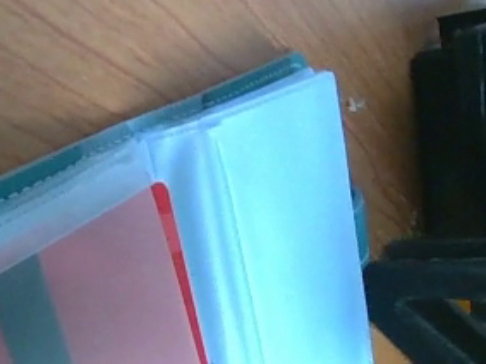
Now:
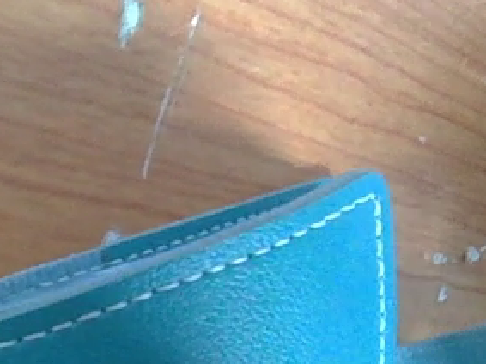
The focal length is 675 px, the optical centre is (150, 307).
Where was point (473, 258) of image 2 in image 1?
[352, 107]
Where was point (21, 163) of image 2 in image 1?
out of view
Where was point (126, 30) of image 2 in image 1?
out of view
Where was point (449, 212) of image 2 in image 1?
[340, 60]
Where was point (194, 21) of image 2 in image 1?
out of view
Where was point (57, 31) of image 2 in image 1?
out of view
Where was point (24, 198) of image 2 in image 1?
out of view
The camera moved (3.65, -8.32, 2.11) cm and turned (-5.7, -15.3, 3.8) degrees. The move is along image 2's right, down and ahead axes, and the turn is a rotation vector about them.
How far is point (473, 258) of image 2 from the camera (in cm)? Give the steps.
In image 1: (352, 107)
Lens distortion: small
Corrected for the turn = (352, 107) rotated by (5.7, 15.3, -3.8) degrees = (565, -23)
Disparity in y = -23 - 258 = -281 px
Pixels from centre = -23 - 307 = -330 px
Depth = (focal length × move down - pixels from centre × move ahead) / disparity = (675 × (-8.32) - (-330) × 2.11) / (-281) = (-5616 - (-696.3)) / (-281) = -4919.7 / (-281) = 17.5 cm
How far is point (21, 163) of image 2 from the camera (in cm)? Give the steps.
In image 1: out of view, so can't triangulate
Depth by eye ≈ 9.5 cm
